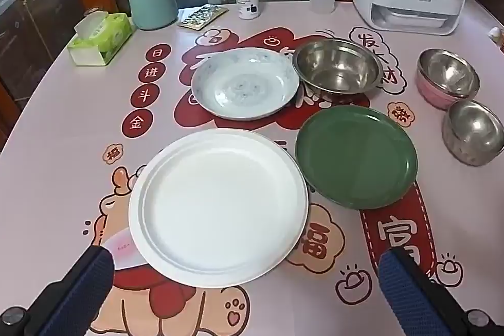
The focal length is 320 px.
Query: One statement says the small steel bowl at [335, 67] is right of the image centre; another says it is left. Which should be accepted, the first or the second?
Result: the first
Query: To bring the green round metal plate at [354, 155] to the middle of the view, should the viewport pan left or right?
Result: right
